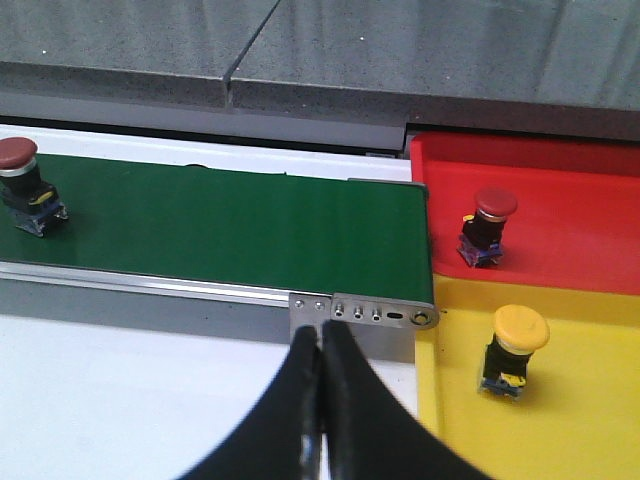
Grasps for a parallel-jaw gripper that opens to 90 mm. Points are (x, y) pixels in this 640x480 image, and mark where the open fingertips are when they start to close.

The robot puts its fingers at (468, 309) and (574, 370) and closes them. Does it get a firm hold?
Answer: Yes

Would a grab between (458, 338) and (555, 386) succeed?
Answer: Yes

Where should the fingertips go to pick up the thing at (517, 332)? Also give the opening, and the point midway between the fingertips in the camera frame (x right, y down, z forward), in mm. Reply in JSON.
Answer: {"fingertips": [[471, 331], [552, 370]], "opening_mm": 59, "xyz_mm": [142, 89, 363]}

